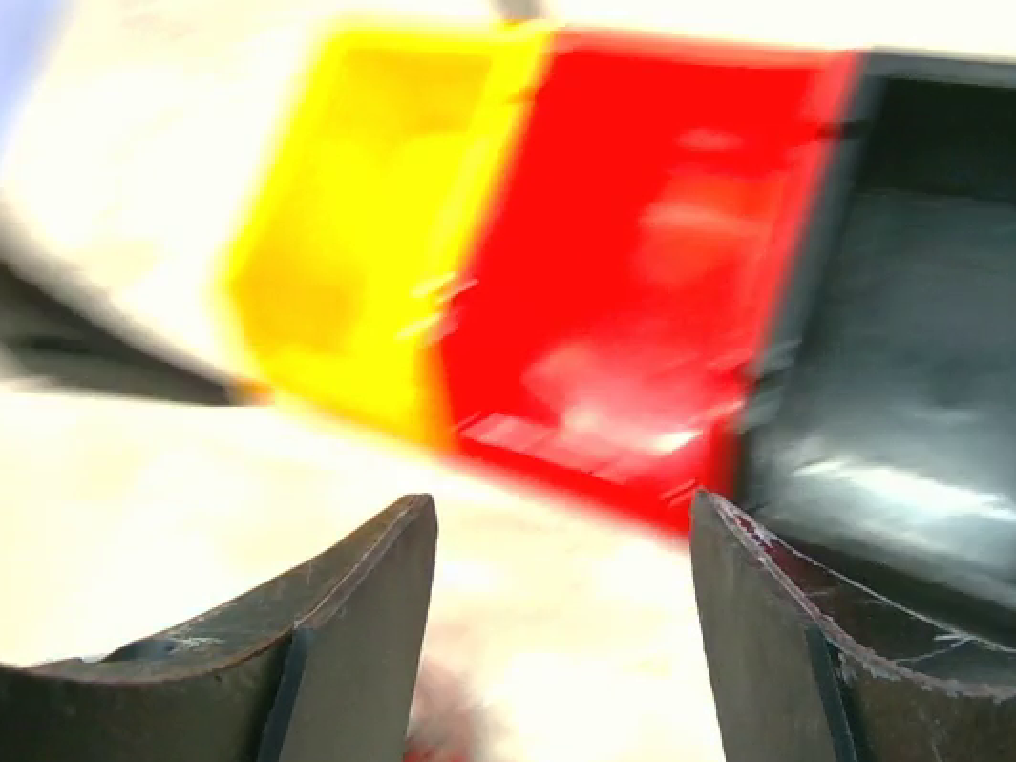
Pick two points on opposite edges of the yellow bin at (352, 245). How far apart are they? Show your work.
True size ≈ 17.9 cm
Opposite edges: (325, 408), (419, 28)
Size in pixels = √((419 - 325)² + (408 - 28)²) = 391 px
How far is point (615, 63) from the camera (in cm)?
30.0
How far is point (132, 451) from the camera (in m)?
0.443
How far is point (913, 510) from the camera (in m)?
0.286
